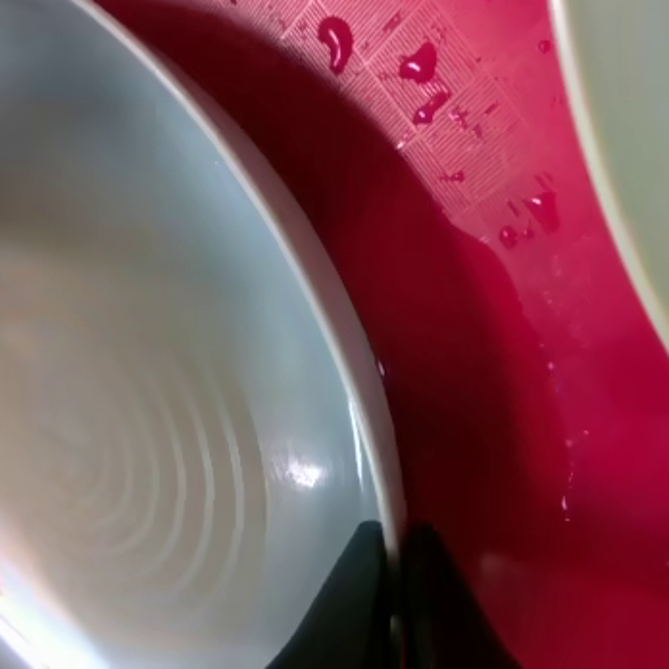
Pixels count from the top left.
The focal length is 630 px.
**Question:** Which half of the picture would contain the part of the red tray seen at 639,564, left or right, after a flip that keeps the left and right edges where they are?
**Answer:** right

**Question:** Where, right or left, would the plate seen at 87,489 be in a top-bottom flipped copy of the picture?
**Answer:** left

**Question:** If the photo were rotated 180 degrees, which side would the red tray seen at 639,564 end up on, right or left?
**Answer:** left

